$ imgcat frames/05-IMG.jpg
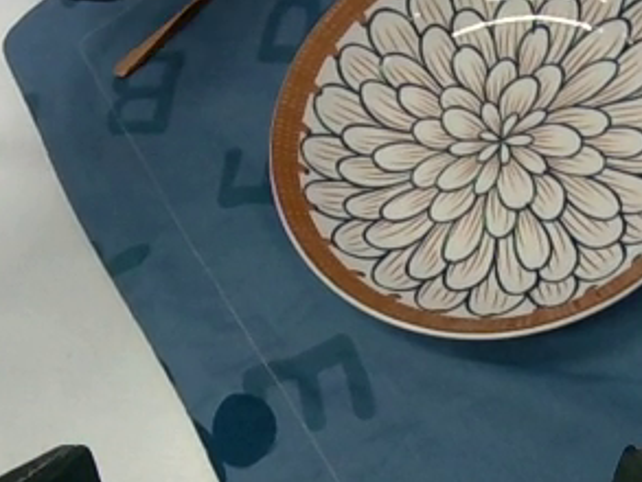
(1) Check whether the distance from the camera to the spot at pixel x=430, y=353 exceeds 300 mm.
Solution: yes
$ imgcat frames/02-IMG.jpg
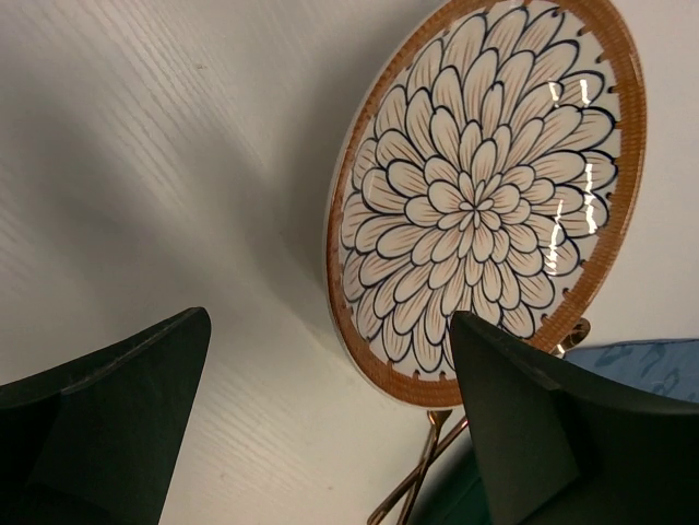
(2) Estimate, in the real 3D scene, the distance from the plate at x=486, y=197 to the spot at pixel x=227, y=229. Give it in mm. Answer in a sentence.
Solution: That's roughly 141 mm.
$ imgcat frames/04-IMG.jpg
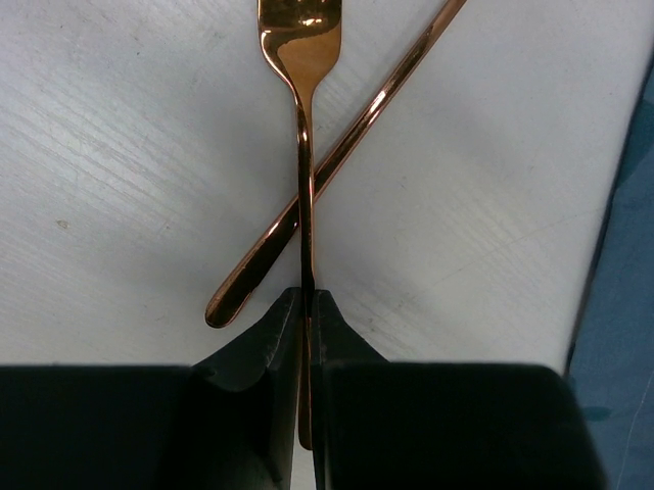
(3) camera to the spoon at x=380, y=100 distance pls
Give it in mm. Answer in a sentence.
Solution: The depth is 124 mm.
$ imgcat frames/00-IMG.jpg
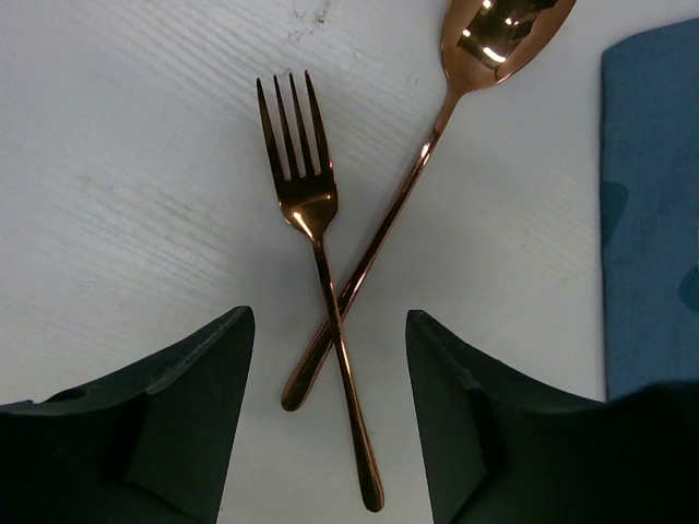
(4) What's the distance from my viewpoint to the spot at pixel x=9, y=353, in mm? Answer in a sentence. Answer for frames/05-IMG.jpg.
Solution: The spot at pixel x=9, y=353 sits about 466 mm away.
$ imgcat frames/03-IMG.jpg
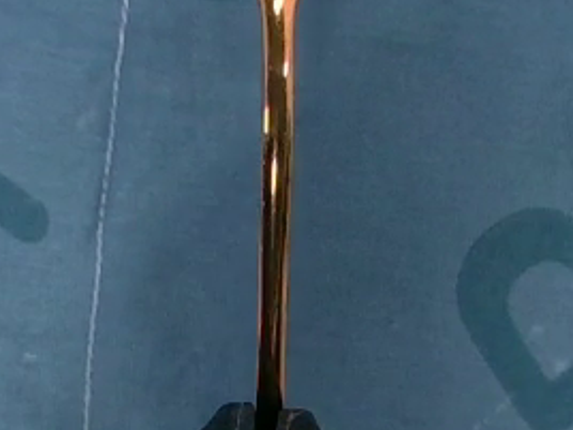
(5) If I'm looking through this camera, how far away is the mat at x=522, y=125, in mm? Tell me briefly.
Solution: Maybe 161 mm.
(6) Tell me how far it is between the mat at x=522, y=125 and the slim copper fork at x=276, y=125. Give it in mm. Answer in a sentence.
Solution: It comes to 47 mm.
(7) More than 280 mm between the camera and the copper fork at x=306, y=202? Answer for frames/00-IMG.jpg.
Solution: no
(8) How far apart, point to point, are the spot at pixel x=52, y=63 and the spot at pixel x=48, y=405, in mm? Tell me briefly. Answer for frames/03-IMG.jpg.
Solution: approx 66 mm
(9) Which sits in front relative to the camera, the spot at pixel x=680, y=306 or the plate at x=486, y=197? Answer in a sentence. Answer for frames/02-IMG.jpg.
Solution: The plate at x=486, y=197 sits closer.
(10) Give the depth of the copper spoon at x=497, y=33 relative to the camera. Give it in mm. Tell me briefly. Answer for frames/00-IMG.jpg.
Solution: Roughly 144 mm from the viewpoint.
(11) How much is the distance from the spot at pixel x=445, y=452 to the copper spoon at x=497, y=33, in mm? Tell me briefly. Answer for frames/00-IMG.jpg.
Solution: roughly 135 mm
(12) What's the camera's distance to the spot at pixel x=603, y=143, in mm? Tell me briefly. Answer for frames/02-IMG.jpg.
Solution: Around 239 mm.
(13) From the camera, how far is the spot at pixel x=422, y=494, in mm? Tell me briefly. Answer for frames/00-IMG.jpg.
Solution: Approximately 226 mm.
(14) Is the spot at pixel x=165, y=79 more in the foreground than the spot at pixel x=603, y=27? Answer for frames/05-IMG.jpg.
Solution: no
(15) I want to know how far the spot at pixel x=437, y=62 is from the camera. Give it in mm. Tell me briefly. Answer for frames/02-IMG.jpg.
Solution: 188 mm, roughly.
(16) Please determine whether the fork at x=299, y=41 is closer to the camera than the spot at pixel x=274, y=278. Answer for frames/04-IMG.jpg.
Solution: yes
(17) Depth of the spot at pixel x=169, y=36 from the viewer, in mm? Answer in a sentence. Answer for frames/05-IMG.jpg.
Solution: I'd say 512 mm.
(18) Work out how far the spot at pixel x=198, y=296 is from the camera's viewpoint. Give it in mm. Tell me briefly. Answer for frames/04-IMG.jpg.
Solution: Somewhere near 142 mm.
